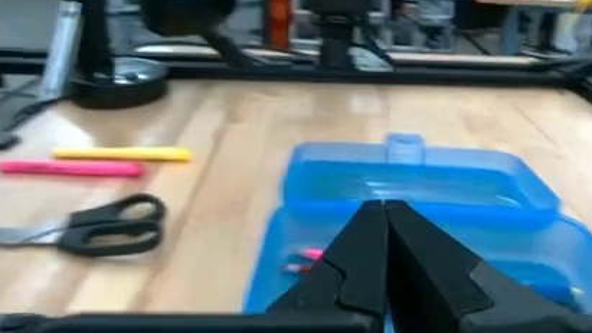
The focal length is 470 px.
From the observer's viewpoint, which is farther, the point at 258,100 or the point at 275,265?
the point at 258,100

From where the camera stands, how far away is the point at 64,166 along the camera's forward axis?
1.450 feet

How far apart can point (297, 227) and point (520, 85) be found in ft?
1.61

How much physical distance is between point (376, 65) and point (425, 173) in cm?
29.0

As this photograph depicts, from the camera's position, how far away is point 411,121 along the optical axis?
55.0 cm

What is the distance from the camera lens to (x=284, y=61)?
0.70 meters

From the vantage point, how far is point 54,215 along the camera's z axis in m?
0.39

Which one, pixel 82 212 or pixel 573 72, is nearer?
pixel 82 212

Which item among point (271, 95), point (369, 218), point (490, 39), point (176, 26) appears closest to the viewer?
point (369, 218)

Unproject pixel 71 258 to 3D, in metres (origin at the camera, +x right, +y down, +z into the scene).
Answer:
(-0.153, 0.063, 0.337)

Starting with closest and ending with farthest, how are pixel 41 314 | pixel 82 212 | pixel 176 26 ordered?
pixel 41 314
pixel 82 212
pixel 176 26

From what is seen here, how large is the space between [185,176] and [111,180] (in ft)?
0.21

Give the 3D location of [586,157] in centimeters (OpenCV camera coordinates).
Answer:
(31.1, -0.9, 47.1)

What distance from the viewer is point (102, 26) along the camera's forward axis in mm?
600

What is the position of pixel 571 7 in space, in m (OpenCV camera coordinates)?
(1.297, -0.746, 2.045)

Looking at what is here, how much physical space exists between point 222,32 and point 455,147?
1.176 ft

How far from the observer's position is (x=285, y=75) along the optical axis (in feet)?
2.21

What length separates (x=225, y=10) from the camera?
57.9 centimetres

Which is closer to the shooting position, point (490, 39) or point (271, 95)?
point (271, 95)

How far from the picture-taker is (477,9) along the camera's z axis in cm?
228.5

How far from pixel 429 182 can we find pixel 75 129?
0.38m

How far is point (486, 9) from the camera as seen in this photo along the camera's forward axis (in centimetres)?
233.1

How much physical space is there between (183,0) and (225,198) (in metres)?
0.27
